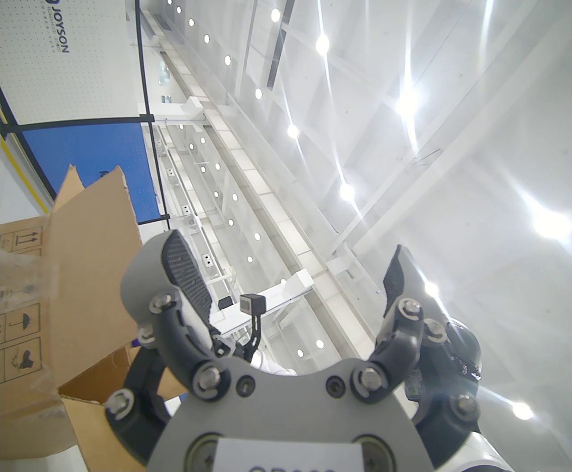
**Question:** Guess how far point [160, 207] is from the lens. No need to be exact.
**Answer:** about 109 inches

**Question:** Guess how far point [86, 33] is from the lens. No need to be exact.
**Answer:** about 52 inches

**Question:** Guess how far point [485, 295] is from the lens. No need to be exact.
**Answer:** about 95 inches

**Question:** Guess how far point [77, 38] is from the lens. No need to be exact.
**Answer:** about 52 inches

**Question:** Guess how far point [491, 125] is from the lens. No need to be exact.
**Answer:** about 75 inches

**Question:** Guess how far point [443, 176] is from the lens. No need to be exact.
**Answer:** about 94 inches

